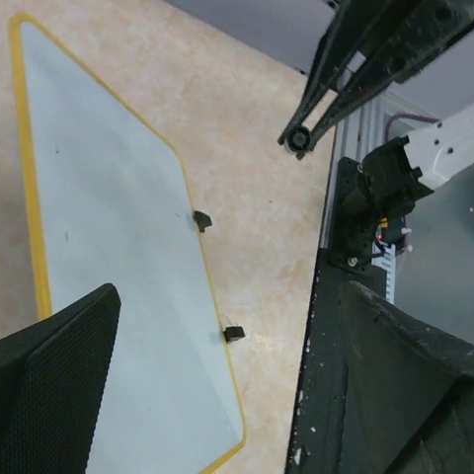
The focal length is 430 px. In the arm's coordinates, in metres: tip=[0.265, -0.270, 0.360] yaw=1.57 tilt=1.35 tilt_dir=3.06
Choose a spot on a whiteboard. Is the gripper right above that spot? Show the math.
Whiteboard: pixel (110, 209)
Spot straight below the gripper: (146, 373)
Error right in the picture: about -0.041 m
Error up in the picture: about 0.119 m
Picture right, in the arm's axes = (cos(yaw), sin(yaw)) = (cos(1.57), sin(1.57)) = (0.001, 1.000)
Picture up, in the arm's axes = (-sin(yaw), cos(yaw)) = (-1.000, 0.001)
Move = error right * picture right + error up * picture up = -0.041 * (0.001, 1.000) + 0.119 * (-1.000, 0.001) = (-0.119, -0.041) m
New position = tip + move = (0.265, -0.270) + (-0.119, -0.041) = (0.146, -0.311) m
Length of the move = sqrt((-0.119)^2 + (-0.041)^2) = 0.126 m
Lined up (within 0.02 m)? 0.126 >= 0.02, so no
